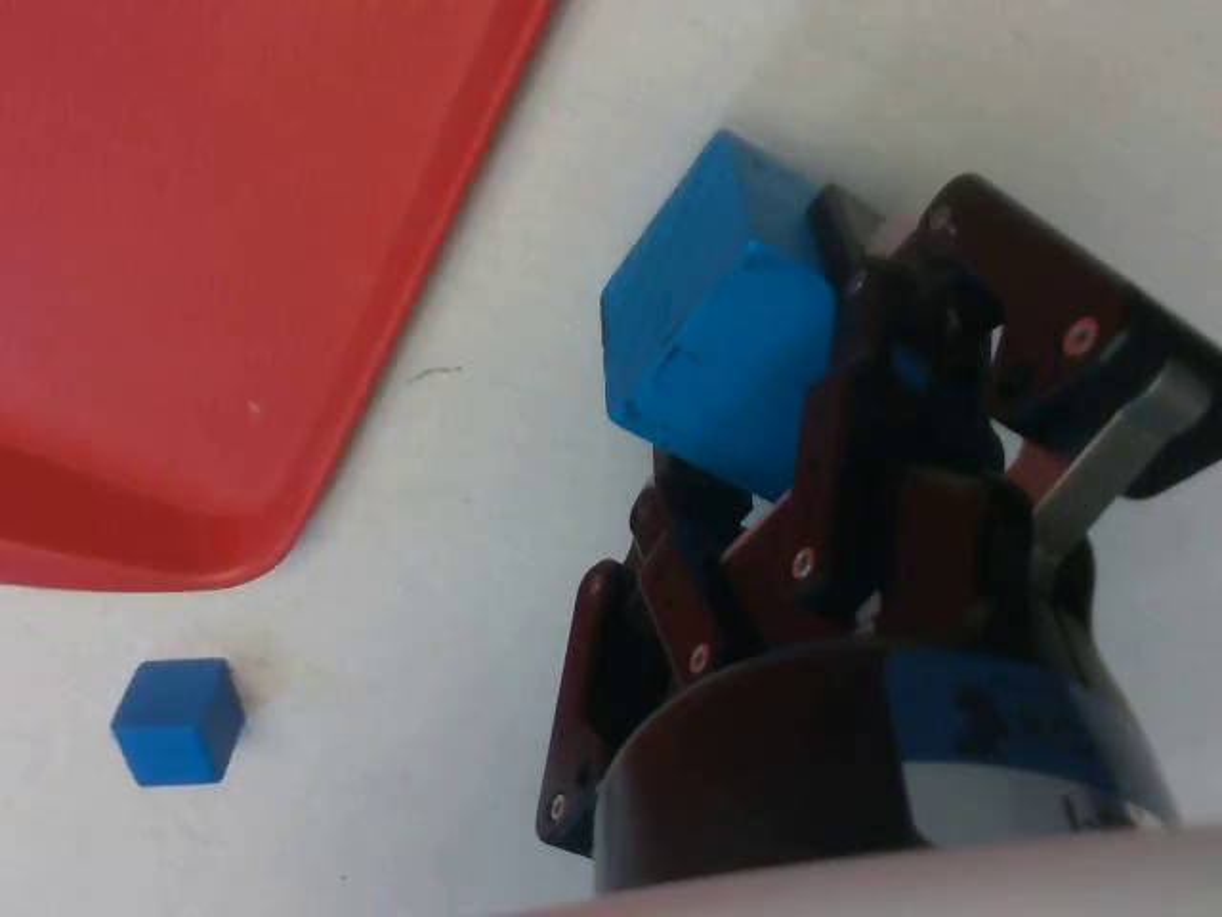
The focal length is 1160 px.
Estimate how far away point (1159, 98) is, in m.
0.271
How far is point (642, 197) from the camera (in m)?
0.283
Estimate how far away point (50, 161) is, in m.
0.274
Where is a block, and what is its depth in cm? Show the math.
Position in the image: (180, 717)
Edge pixels: (111, 725), (243, 718)
Span in pixels = √((243 − 111)² + (725 − 718)²) = 132 px
Physical span ≈ 4.2 cm
Distance = focal length × physical span / span in pixels = 1160 × 4.2 / 132 = 36.9 cm
